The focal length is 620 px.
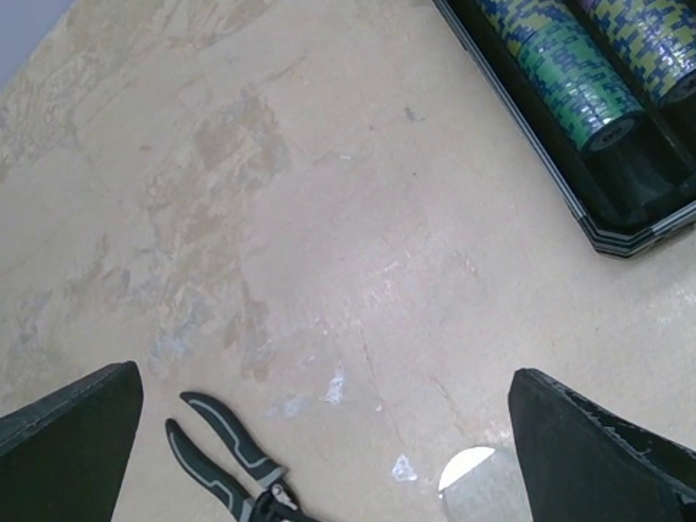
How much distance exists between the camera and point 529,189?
1.249 ft

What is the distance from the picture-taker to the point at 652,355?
13.36 inches

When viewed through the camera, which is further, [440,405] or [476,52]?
[440,405]

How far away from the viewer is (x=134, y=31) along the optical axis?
0.56 metres

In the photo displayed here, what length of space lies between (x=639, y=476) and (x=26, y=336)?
23.66 inches

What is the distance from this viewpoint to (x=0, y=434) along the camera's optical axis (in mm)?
96

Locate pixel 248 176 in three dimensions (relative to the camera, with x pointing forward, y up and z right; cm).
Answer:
(47.9, 6.4, -7.6)

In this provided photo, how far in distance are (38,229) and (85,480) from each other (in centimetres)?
53.2

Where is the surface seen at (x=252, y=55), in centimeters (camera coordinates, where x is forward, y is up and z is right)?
(49.0, 16.1, -7.4)

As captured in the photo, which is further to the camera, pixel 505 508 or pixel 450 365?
pixel 450 365

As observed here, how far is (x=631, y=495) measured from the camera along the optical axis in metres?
0.08

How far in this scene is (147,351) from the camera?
0.51 m

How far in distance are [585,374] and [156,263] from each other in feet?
1.12

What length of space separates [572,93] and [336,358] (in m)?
0.22

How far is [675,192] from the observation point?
308 mm

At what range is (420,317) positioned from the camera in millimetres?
403

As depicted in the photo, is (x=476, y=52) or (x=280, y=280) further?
(x=280, y=280)
